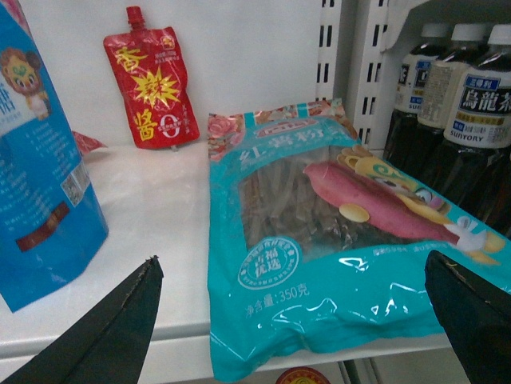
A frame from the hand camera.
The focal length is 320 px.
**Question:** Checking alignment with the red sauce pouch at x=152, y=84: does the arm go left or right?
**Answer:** Left, as far as I can tell.

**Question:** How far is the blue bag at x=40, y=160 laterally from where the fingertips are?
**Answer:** Should be 0.155 meters left.

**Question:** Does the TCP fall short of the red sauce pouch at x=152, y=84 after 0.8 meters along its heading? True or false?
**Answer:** false

